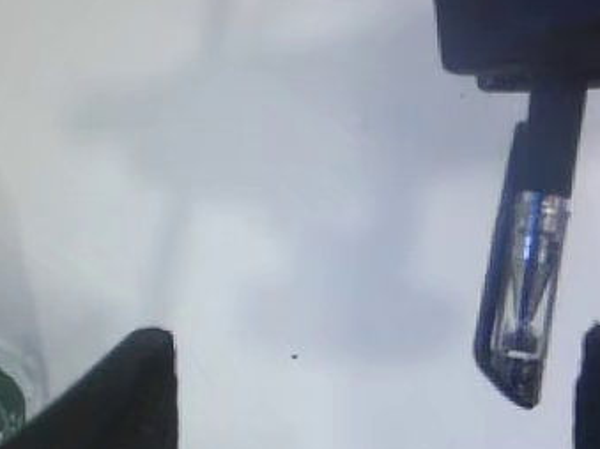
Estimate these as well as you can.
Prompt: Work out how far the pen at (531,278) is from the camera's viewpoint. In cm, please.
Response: I'd estimate 16.1 cm.

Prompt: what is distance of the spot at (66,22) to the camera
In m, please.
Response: The camera is 0.379 m from the spot at (66,22).

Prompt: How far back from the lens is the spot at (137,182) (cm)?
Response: Somewhere near 38.1 cm.

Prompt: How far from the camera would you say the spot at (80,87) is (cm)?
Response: Roughly 38.0 cm.

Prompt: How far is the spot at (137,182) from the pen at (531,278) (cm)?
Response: It's about 24.9 cm.

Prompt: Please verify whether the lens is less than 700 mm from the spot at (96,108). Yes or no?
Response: yes

